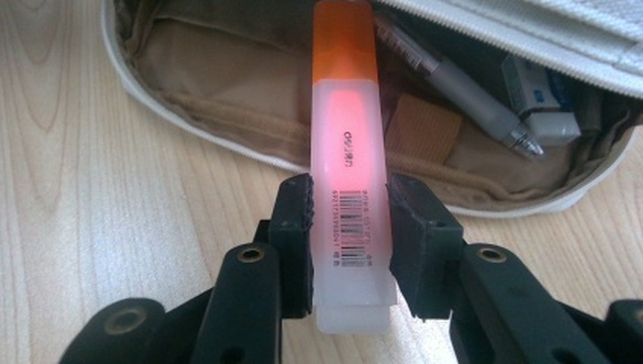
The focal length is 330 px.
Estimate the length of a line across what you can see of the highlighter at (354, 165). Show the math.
True size: about 2.0 cm
Opposite edges: (311, 169), (383, 163)
Apparent size = sqrt((383 - 311)^2 + (169 - 163)^2) = 72 px
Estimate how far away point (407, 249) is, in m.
0.074
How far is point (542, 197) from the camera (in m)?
0.134
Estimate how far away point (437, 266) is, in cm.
6.7
